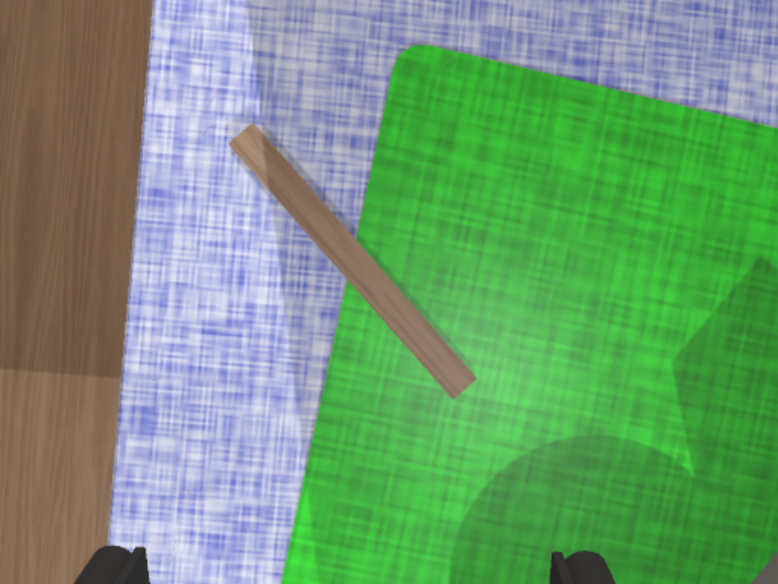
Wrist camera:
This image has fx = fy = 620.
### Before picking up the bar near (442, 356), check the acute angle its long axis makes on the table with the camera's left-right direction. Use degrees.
49

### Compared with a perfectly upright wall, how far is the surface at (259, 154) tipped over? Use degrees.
90

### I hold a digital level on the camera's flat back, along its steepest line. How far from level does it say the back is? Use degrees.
3

